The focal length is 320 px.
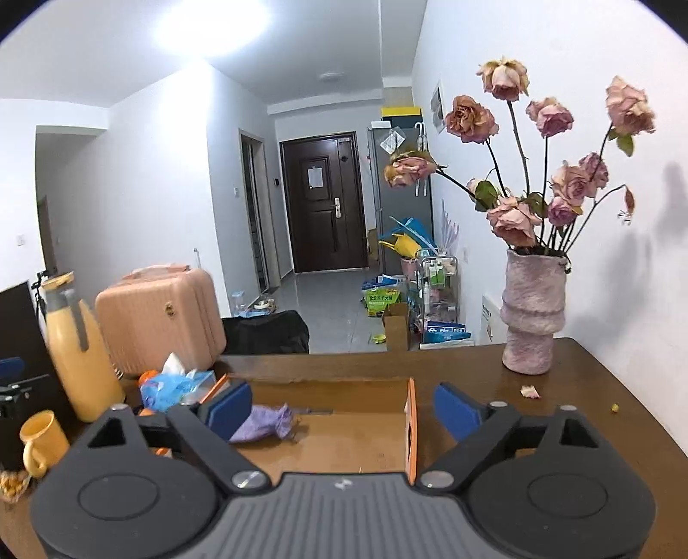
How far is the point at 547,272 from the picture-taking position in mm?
467

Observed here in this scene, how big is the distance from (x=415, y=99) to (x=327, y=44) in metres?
1.095

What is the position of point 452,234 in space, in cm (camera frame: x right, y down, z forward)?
(74.8, -53.9, 211.2)

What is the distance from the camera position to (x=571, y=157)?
562mm

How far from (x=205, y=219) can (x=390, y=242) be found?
172.2 cm

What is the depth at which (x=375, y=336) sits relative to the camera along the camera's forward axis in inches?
98.51

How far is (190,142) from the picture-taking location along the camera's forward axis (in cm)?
239.0

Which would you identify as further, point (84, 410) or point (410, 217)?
point (410, 217)

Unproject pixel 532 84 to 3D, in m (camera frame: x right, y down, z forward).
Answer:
(0.543, -0.657, 0.629)

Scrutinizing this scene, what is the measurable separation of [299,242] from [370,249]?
1132 millimetres

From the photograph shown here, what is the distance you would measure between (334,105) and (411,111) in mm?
1892

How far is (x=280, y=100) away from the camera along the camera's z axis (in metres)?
3.743

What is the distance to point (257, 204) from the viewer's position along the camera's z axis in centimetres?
380.3

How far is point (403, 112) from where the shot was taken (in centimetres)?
265.1

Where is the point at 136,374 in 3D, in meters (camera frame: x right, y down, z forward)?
(-0.515, 0.156, 0.660)

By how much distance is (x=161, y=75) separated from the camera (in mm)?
2100

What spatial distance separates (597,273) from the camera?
55.1cm

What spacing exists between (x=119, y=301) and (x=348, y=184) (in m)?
4.294

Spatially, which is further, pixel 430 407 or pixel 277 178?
pixel 277 178

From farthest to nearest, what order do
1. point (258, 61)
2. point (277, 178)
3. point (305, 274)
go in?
1. point (305, 274)
2. point (277, 178)
3. point (258, 61)

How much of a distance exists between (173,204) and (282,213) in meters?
2.139

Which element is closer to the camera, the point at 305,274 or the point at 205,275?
the point at 205,275

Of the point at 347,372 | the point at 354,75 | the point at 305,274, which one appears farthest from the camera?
the point at 305,274
